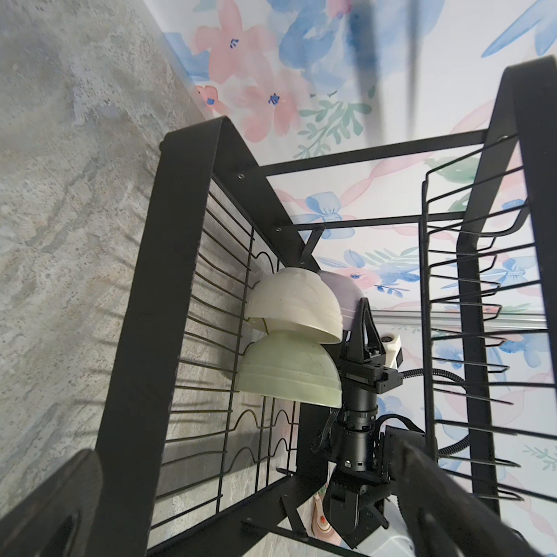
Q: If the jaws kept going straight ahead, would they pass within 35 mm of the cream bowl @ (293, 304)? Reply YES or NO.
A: NO
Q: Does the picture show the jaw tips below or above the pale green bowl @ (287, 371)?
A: below
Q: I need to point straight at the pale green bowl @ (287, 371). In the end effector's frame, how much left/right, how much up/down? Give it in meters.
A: right by 0.033, down by 0.109
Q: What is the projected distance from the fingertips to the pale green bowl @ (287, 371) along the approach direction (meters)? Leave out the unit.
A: 0.160
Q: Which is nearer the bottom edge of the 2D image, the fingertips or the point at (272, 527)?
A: the point at (272, 527)
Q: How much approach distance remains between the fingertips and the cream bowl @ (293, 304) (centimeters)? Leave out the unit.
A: 19.9
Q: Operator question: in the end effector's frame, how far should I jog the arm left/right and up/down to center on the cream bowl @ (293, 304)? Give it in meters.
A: right by 0.041, down by 0.066
